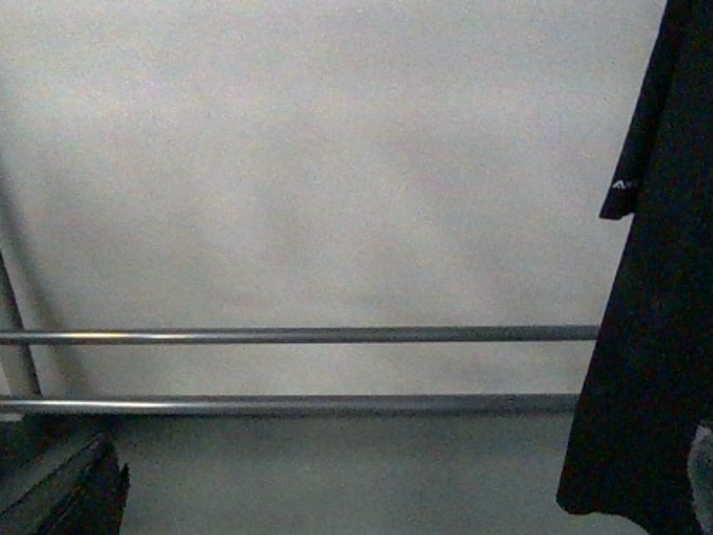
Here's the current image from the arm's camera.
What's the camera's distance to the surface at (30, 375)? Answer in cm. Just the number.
163.1

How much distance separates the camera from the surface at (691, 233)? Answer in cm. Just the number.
69.9

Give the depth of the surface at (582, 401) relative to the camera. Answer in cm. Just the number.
89.0

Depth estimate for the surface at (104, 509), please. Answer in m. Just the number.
0.105

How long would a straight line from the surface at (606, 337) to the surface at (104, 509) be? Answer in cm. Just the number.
80.0

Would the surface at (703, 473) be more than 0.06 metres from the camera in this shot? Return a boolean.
True

